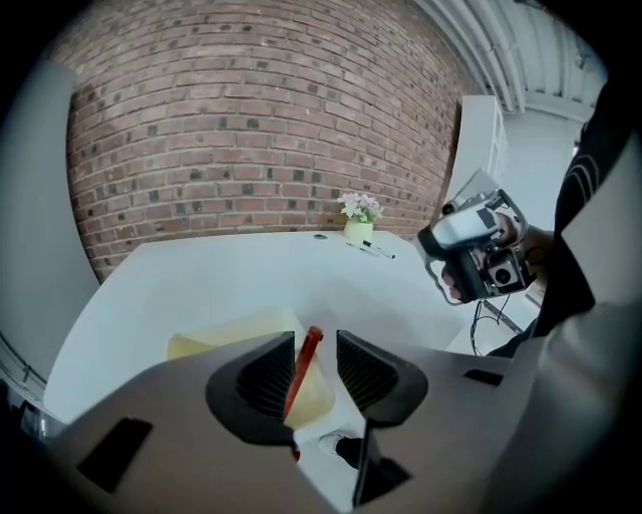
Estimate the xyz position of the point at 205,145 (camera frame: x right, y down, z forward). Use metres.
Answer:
(-0.387, -0.376, 0.367)

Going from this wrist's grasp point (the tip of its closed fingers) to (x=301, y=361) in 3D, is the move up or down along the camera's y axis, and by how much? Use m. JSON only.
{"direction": "down", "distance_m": 0.030}

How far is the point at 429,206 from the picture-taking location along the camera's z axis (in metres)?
1.012

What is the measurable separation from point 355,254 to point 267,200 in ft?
1.302

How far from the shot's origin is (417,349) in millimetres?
220

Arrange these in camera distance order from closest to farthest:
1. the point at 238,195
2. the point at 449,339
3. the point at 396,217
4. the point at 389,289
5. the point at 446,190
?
the point at 449,339, the point at 389,289, the point at 238,195, the point at 396,217, the point at 446,190

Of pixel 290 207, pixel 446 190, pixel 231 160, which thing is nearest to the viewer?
pixel 231 160

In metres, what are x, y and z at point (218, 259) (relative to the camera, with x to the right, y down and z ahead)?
(-0.292, 0.010, 0.387)

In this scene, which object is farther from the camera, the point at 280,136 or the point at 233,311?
the point at 280,136

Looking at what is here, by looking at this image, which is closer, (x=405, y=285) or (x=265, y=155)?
(x=405, y=285)

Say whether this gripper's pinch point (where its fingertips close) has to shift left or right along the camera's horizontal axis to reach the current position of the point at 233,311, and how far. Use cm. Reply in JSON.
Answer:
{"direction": "left", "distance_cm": 16.9}

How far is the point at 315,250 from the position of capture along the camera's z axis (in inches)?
20.18

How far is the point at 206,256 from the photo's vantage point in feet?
1.278

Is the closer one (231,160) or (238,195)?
(231,160)

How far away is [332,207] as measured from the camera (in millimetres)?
692

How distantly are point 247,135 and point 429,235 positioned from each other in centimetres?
60.8

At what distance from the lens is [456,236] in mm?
91

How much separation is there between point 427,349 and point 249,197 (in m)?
0.686

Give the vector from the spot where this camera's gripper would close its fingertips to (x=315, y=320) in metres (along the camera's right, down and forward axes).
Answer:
(-0.016, 0.064, 0.153)

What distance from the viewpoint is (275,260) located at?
16.76 inches

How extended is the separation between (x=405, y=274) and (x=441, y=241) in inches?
15.81

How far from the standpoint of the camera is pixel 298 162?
53.0 centimetres

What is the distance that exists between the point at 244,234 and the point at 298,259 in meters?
0.278

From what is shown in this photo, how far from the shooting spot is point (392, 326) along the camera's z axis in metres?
0.266

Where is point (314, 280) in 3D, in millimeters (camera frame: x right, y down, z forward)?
(-14, 60, 367)

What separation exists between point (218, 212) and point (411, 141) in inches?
41.54

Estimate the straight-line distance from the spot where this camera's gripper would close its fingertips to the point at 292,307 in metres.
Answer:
0.189
